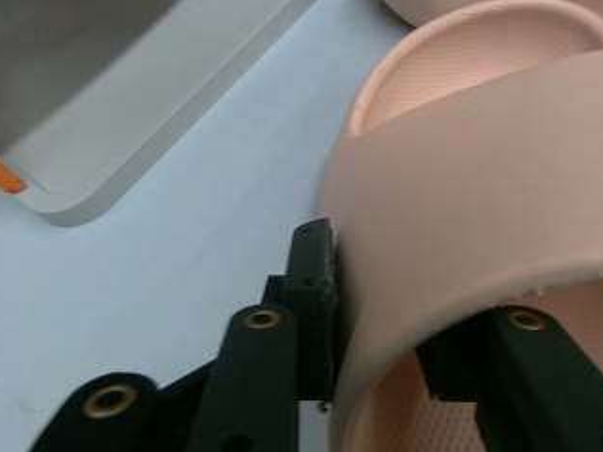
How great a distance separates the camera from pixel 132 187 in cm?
18.6

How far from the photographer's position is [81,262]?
174mm

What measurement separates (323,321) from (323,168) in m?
0.104

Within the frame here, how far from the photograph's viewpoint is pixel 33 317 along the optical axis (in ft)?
0.545

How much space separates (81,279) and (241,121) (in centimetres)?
9.4

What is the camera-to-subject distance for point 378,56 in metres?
0.194

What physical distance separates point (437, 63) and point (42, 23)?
23.4 centimetres

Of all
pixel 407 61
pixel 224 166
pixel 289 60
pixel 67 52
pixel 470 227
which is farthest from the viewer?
pixel 67 52

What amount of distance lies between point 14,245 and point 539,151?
202 mm

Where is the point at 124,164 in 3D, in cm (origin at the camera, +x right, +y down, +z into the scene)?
(-7.4, -2.6, 18.1)

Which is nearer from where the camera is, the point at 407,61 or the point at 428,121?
the point at 428,121

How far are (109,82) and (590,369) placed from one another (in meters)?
0.226

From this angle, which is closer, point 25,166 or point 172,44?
point 25,166

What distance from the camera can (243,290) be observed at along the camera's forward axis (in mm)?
153

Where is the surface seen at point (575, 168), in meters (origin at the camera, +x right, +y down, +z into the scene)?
(0.043, -0.009, 0.061)

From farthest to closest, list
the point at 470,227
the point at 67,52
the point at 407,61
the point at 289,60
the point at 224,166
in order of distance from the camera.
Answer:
the point at 67,52
the point at 289,60
the point at 224,166
the point at 407,61
the point at 470,227

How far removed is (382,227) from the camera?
0.078 meters

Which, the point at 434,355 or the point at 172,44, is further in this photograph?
the point at 172,44

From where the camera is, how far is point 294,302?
0.074 m

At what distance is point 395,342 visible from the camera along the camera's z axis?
0.066 meters

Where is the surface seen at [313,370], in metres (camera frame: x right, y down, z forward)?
(0.002, 0.026, 0.075)

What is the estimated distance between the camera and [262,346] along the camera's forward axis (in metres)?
0.063

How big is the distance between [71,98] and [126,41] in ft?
0.141
